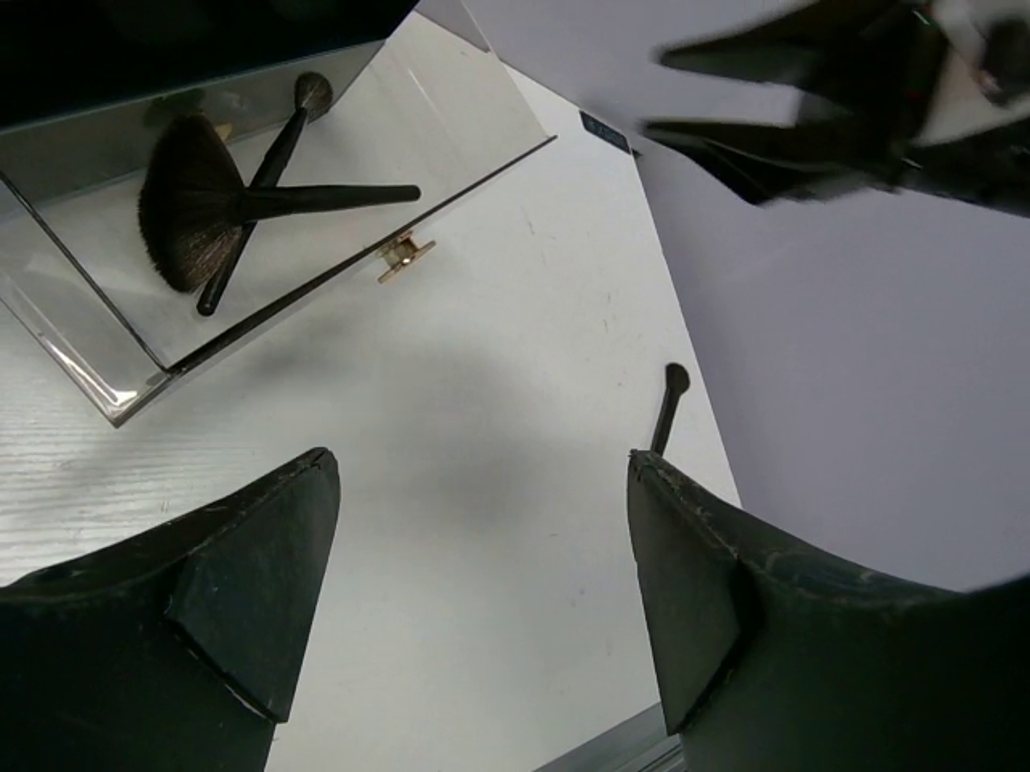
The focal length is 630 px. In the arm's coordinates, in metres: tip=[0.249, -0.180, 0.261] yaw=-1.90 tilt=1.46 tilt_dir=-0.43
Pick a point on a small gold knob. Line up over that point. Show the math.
Small gold knob: pixel (399, 253)
Going straight down, the gripper lands at: (134, 612)
Error right in the picture ≈ 0.045 m
Error up in the picture ≈ 0.179 m
Picture right, in the arm's axes = (cos(yaw), sin(yaw)) = (cos(-1.90), sin(-1.90)) = (-0.323, -0.946)
Picture up, in the arm's axes = (-sin(yaw), cos(yaw)) = (0.946, -0.323)
Move = error right · picture right + error up · picture up = 0.045 · (-0.323, -0.946) + 0.179 · (0.946, -0.323) = (0.155, -0.100) m
Target = tip + move = (0.249, -0.180) + (0.155, -0.100) = (0.404, -0.280) m
Distance to move = √(0.155² + (-0.100)²) = 0.184 m
Already lined up (within 0.02 m)? 0.184 ≥ 0.02, so no
